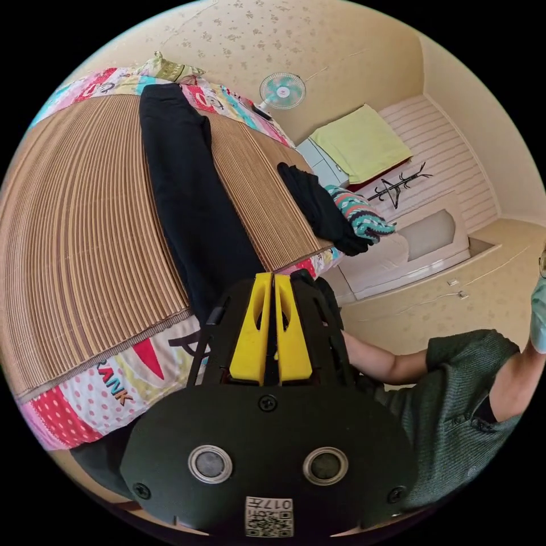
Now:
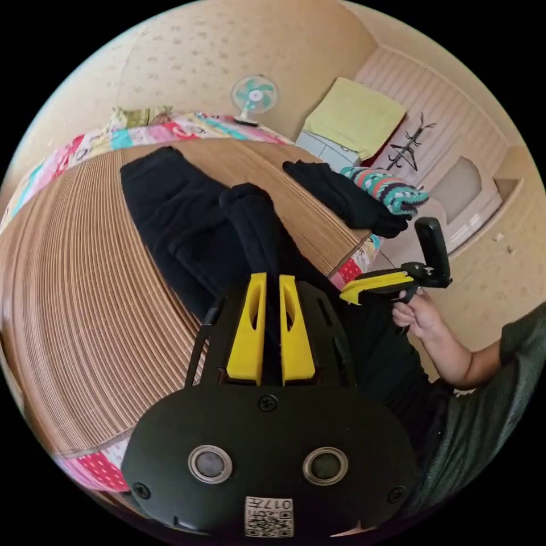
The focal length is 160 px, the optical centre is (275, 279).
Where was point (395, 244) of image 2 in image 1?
[355, 265]
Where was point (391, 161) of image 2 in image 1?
[375, 193]
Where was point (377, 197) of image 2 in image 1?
[348, 218]
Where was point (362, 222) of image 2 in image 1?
[328, 234]
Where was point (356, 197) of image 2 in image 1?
[330, 213]
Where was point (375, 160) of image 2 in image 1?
[362, 187]
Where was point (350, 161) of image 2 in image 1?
[338, 181]
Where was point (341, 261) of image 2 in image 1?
[300, 258]
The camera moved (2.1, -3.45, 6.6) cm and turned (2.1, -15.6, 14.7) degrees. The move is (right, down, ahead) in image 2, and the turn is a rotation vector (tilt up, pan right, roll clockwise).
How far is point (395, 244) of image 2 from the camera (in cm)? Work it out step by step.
In image 1: (355, 265)
Lens distortion: too large to triangulate
Depth ≈ 187.0 cm
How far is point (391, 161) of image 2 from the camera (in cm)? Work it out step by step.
In image 1: (375, 193)
Lens distortion: too large to triangulate
Depth ≈ 132.9 cm
